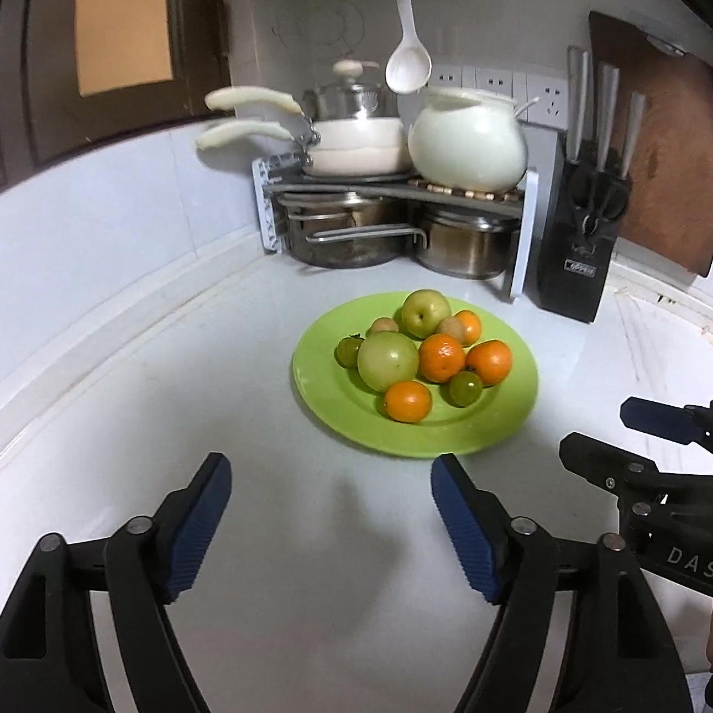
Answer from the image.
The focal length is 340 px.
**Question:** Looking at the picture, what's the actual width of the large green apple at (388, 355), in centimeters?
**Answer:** 4.8 cm

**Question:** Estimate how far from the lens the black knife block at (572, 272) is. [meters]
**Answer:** 0.327 m

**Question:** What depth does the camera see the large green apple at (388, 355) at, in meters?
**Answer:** 0.254 m

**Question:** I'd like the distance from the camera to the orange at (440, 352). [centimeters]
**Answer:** 26.4 cm

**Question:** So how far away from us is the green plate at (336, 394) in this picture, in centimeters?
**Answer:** 27.1 cm

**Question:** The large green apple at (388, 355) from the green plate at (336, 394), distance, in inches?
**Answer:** 2.1 in

